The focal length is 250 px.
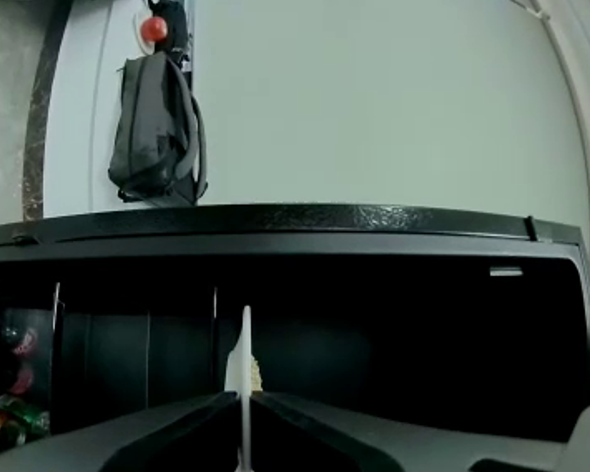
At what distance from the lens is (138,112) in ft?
1.550

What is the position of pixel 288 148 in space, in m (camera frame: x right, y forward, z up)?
(-0.016, 0.806, 0.281)

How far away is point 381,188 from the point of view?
848 mm

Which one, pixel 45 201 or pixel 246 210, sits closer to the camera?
pixel 246 210

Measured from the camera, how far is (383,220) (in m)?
0.159

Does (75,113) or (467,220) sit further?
(75,113)

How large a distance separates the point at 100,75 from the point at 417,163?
1029 millimetres

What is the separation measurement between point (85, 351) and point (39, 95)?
0.804 meters

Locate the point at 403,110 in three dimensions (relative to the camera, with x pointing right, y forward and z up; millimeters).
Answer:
(394, 869, 451)

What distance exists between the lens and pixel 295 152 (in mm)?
808

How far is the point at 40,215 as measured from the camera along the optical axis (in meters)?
0.500

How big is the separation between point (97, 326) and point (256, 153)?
0.660 metres

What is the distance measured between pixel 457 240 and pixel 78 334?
54.1 cm

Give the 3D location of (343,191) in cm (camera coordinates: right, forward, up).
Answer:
(15.6, 82.7, 14.3)

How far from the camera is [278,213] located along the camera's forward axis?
15.2 centimetres

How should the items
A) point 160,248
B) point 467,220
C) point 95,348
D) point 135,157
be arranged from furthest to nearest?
point 135,157
point 95,348
point 467,220
point 160,248

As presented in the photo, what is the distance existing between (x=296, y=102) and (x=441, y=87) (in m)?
0.593

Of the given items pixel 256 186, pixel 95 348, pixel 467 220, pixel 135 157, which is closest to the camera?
pixel 467 220

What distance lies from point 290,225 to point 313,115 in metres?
0.780

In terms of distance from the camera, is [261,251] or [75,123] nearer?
[261,251]

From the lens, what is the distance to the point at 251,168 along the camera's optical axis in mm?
789

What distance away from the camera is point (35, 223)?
0.123 metres

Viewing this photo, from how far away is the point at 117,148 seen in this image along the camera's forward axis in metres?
0.469
